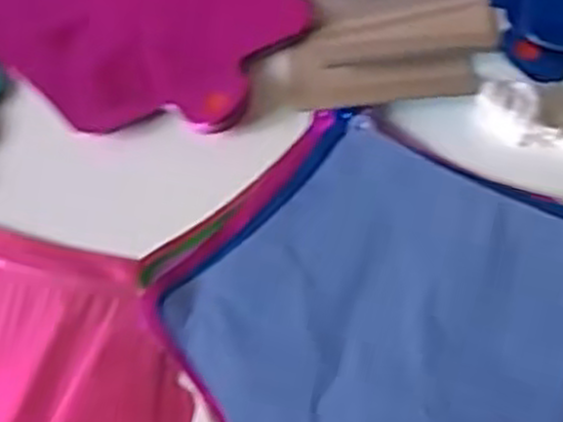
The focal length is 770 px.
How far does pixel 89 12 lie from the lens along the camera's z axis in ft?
1.804

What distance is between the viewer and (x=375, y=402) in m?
0.408

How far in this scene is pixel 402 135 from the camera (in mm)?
469

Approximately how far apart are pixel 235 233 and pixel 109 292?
78 millimetres

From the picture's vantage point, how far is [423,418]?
0.401 meters

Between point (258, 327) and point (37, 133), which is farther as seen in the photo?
point (37, 133)

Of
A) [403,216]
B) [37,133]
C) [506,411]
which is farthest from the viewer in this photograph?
[37,133]

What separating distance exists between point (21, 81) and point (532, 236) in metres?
0.330

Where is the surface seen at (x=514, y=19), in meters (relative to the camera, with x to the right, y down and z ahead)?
(0.151, -0.123, 0.499)

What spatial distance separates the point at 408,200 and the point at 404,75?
0.092 m

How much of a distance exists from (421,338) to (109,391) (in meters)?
0.174

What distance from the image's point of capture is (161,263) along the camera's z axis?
45.7 centimetres

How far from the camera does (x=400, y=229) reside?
0.445 metres

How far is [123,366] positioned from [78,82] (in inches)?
7.46

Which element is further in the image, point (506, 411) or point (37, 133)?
point (37, 133)

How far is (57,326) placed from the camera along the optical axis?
1.480 feet

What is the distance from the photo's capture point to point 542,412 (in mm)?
393

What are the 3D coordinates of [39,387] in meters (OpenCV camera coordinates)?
(-0.131, 0.098, 0.438)

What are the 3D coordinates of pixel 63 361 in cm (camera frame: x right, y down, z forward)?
(-11.9, 8.5, 44.3)

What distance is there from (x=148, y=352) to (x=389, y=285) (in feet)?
0.460

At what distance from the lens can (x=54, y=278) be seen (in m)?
0.464

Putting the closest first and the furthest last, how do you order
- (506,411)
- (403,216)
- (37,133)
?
1. (506,411)
2. (403,216)
3. (37,133)
